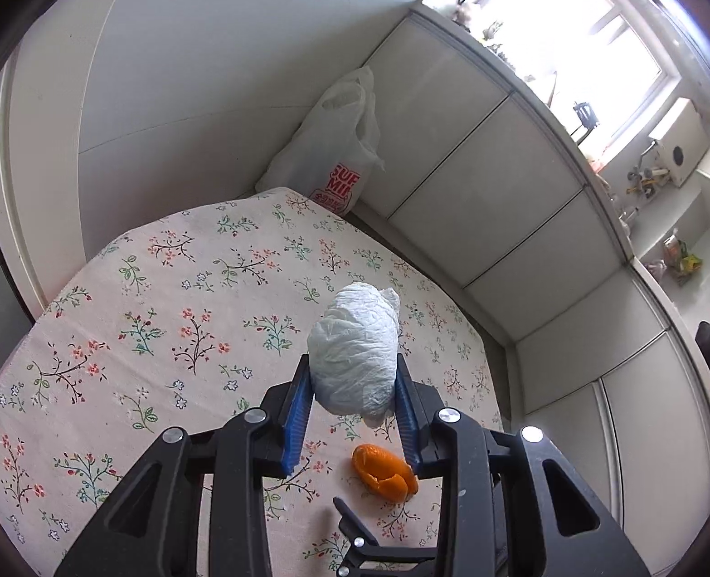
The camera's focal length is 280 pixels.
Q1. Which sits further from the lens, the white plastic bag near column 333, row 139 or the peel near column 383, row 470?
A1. From the camera's viewpoint, the farther of the peel near column 383, row 470 and the white plastic bag near column 333, row 139 is the white plastic bag.

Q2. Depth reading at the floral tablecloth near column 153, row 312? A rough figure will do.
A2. Seen from the camera, the floral tablecloth near column 153, row 312 lies at a depth of 19 centimetres.

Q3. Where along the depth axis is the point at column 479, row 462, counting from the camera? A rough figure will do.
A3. Seen from the camera, the point at column 479, row 462 lies at a depth of 6 centimetres.

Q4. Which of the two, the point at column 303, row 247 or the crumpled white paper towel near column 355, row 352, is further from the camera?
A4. Looking at the point at column 303, row 247 and the crumpled white paper towel near column 355, row 352, the one further back is the point at column 303, row 247.

